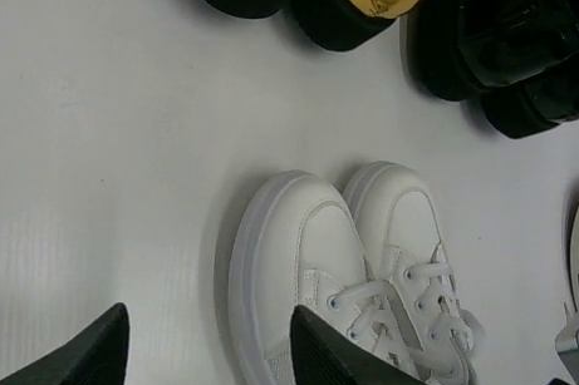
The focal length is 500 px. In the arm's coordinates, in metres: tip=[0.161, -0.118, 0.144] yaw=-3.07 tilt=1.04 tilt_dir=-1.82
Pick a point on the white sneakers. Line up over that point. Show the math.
White sneakers: pixel (319, 260)
Spot straight below the gripper: (94, 313)
Offset right in the picture ≈ 0.117 m
Offset up in the picture ≈ 0.031 m
Picture right, in the arm's axes = (cos(yaw), sin(yaw)) = (cos(-3.07), sin(-3.07)) = (-0.997, -0.072)
Picture up, in the arm's axes = (-sin(yaw), cos(yaw)) = (0.072, -0.997)
Move = offset right * picture right + offset up * picture up = 0.117 * (-0.997, -0.072) + 0.031 * (0.072, -0.997) = (-0.114, -0.039) m
Goal = tip + move = (0.161, -0.118) + (-0.114, -0.039) = (0.047, -0.157) m
Distance to move = sqrt((-0.114)^2 + (-0.039)^2) = 0.120 m
Lined up to begin with (within 0.02 m)? 0.120 >= 0.02, so no
